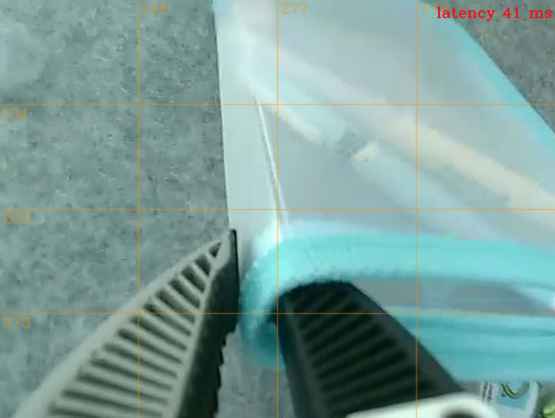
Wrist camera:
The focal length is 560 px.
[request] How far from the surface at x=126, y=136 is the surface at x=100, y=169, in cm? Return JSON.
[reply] {"result_cm": 1.6}
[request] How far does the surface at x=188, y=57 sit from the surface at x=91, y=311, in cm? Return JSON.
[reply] {"result_cm": 10.7}
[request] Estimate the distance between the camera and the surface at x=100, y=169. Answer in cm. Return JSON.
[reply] {"result_cm": 20.3}
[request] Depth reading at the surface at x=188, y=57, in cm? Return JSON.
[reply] {"result_cm": 23.0}
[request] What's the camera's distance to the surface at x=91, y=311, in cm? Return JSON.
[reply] {"result_cm": 19.6}
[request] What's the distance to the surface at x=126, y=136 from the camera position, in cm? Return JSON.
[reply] {"result_cm": 21.0}
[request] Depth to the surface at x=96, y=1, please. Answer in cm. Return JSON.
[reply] {"result_cm": 21.7}
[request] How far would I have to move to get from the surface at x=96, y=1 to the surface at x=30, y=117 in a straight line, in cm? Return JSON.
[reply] {"result_cm": 5.5}
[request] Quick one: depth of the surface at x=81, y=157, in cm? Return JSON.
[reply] {"result_cm": 20.2}
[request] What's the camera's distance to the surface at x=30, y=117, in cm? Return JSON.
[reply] {"result_cm": 19.8}
